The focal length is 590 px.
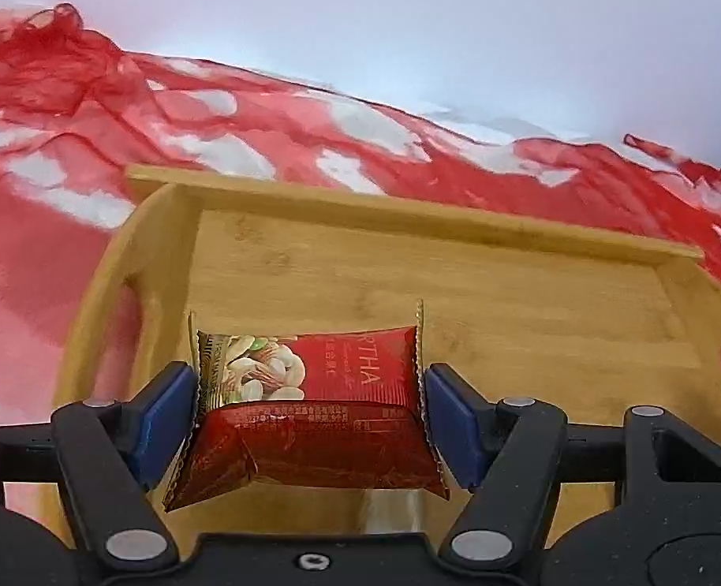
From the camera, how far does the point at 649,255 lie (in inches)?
14.28

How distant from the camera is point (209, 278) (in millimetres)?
277

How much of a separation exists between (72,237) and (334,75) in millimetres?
330

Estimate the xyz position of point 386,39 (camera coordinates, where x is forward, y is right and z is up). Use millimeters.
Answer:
(507, 26, 232)

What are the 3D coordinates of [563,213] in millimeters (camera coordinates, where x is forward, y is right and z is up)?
(420, 153, 57)

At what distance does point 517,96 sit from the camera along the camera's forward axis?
55.4cm

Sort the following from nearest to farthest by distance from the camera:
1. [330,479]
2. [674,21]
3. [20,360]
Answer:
[330,479]
[20,360]
[674,21]

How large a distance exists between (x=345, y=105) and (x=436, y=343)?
9.93 inches

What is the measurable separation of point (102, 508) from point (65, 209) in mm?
272

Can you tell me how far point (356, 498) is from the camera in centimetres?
21.7

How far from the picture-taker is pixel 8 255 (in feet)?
0.861

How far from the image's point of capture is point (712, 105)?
1.851ft

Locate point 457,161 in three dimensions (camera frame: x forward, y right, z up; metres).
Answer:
(0.433, 0.074, 0.098)

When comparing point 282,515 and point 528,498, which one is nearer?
point 528,498

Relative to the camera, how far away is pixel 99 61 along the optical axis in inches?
16.60

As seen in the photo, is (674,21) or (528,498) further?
(674,21)

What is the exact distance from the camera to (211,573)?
0.192 ft

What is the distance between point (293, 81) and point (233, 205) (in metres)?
0.225

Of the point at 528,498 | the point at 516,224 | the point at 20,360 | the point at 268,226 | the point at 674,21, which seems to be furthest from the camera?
the point at 674,21

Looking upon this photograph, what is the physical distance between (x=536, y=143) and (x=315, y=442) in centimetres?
43.0

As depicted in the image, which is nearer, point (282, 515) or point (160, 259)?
point (282, 515)

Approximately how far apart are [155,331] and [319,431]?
0.433ft

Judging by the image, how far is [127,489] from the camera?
7.2cm
